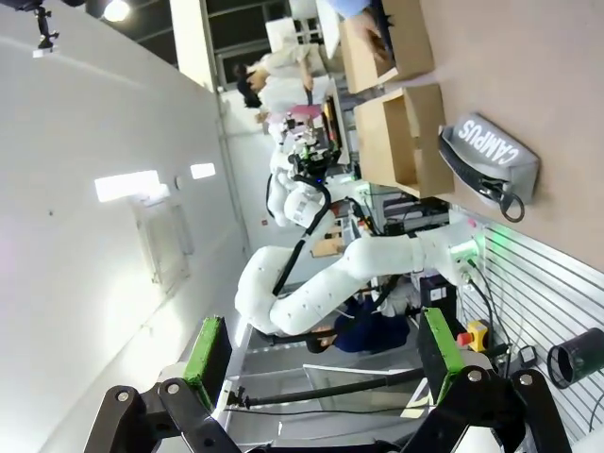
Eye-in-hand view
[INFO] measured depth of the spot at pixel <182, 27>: 4.78 m
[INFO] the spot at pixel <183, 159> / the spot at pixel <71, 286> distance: 2.51 m
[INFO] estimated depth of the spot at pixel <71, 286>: 1.69 m
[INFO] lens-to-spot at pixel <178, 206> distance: 3.50 m
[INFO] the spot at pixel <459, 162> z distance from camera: 0.48 m
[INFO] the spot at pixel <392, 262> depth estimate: 0.92 m
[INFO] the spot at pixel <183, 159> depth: 3.90 m
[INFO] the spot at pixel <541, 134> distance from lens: 0.37 m
